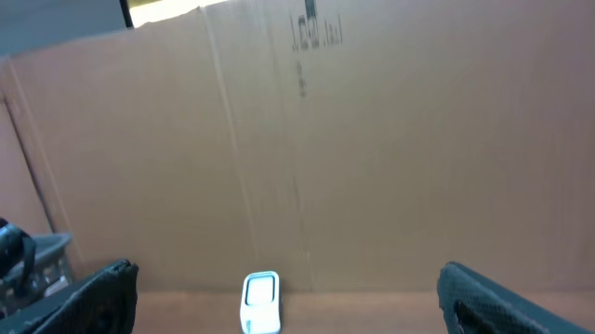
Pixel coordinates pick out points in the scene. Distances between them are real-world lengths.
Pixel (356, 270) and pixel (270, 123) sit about 43.1 cm from each other.
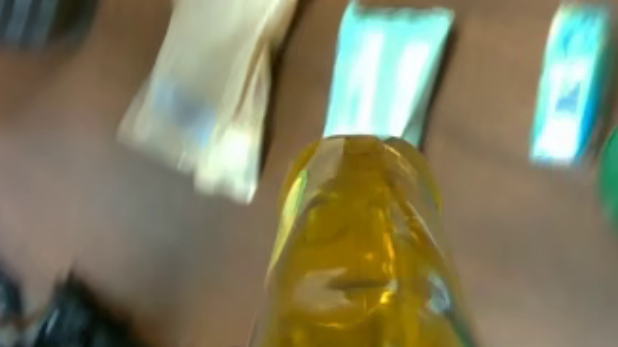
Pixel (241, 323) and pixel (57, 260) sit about 28.9 cm from each other.
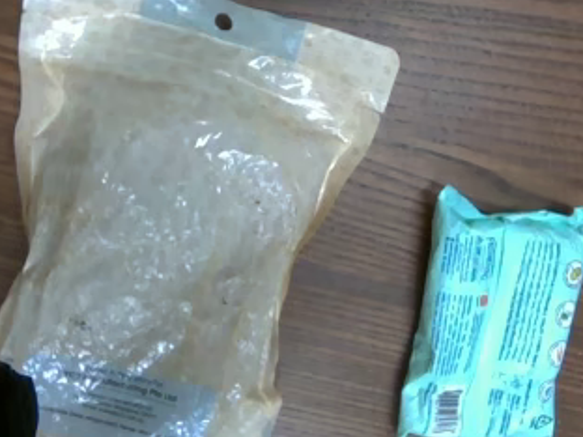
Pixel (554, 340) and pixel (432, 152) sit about 10.5 cm from each other.
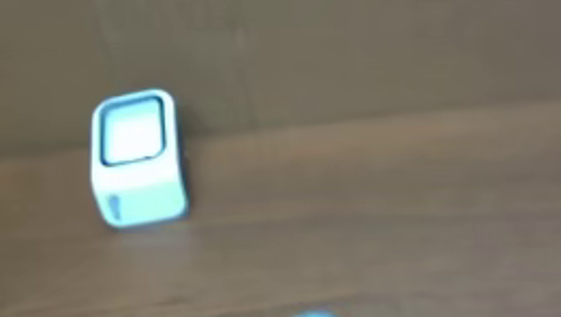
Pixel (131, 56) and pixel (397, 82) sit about 28.7 cm from each other.
